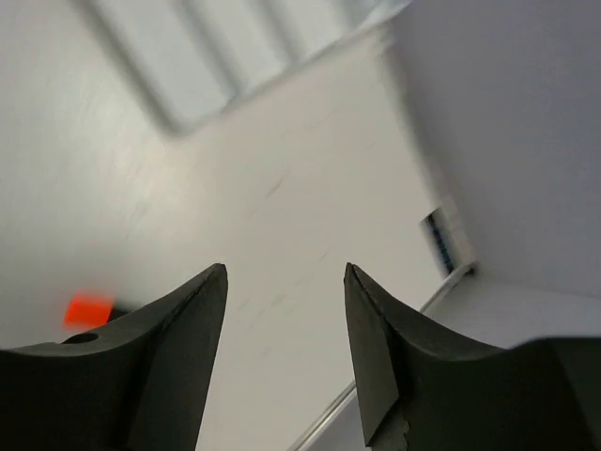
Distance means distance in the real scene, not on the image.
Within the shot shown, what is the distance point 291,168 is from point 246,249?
4.25 inches

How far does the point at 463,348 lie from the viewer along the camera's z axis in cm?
6.7

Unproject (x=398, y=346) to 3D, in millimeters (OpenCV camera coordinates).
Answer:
(19, 22, 72)

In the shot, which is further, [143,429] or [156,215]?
[156,215]

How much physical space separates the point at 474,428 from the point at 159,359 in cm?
6.0

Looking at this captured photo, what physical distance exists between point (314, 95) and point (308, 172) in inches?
3.67

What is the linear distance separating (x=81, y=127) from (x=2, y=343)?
193 millimetres

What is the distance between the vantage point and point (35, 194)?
30.7cm

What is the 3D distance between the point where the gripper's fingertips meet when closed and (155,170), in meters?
0.257

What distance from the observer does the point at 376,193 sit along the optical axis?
1.633ft

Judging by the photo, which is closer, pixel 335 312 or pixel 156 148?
pixel 156 148

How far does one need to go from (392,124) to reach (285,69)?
17.4cm

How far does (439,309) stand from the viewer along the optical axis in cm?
58.6

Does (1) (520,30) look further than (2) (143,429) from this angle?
Yes

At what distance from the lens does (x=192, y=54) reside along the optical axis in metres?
0.365

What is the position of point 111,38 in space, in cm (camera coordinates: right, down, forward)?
(-17.2, -17.5, 33.0)

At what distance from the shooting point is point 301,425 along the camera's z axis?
0.453 m

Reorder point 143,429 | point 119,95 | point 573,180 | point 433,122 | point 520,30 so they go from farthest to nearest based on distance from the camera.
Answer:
point 433,122 → point 573,180 → point 520,30 → point 119,95 → point 143,429

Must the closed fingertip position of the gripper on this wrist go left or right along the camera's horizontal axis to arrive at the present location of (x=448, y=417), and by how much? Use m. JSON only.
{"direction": "right", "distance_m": 0.028}

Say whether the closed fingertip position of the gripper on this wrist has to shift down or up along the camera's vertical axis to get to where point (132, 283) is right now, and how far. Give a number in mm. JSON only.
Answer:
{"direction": "down", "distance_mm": 33}

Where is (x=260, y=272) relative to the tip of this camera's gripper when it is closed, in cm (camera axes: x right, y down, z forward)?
(-3.9, 3.1, 26.7)

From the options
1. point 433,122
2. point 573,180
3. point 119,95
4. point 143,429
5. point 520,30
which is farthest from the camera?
point 433,122

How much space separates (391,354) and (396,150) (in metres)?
0.474

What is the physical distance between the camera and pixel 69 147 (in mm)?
318

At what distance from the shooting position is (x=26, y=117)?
0.302 m

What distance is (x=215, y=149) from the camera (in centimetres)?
38.4

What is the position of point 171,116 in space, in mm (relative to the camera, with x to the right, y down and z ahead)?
(-126, -112, 358)
